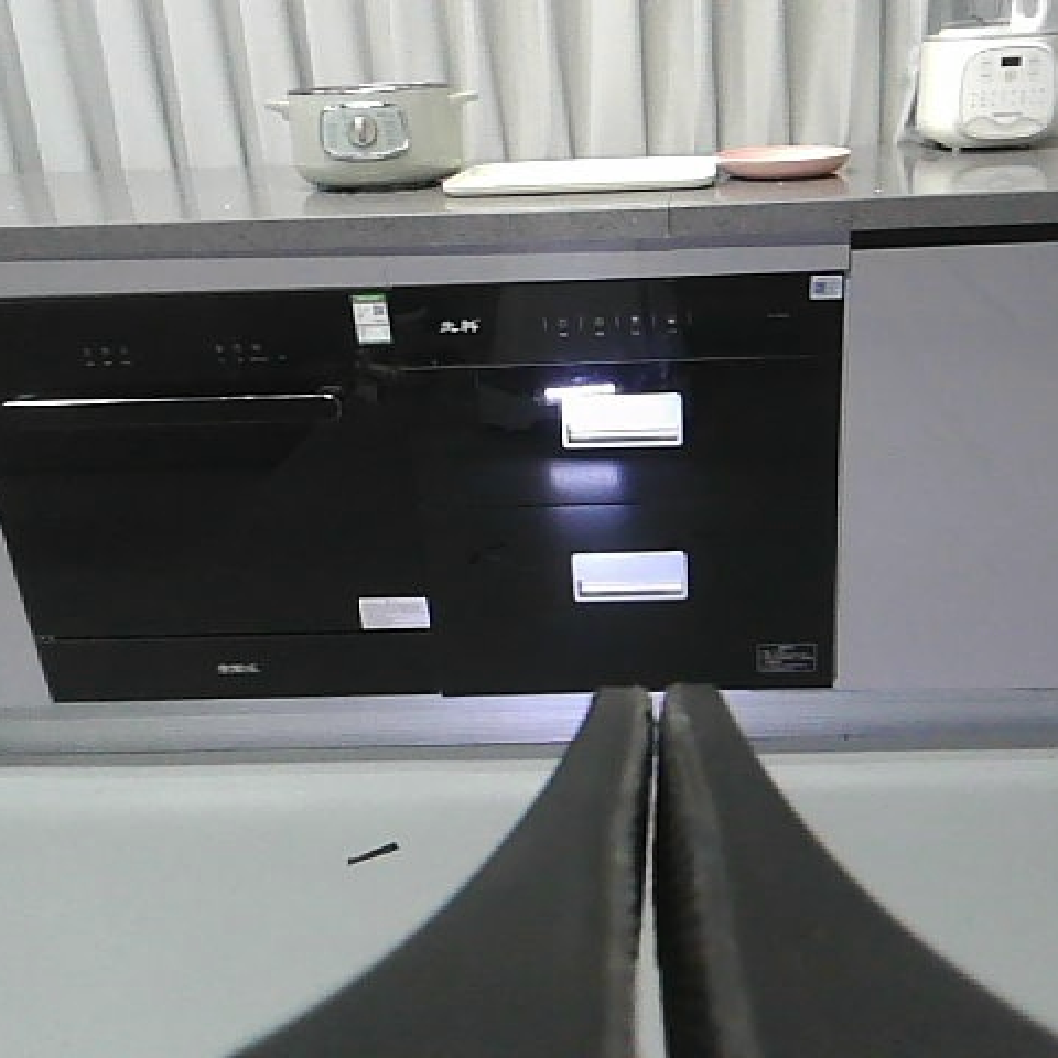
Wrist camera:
**Which horizontal direction does the white appliance at (990, 67) take toward the pot at (358, 133) in this image, right or left?
1) left
2) right**
1

**The white appliance at (990, 67) stays put; if you carried the pink plate at (754, 164) there, would you move it right or left across the image?
1) left
2) right**
2

**Is the pot at (358, 133) more than 2.2 inches in width?
1) No
2) Yes**
2

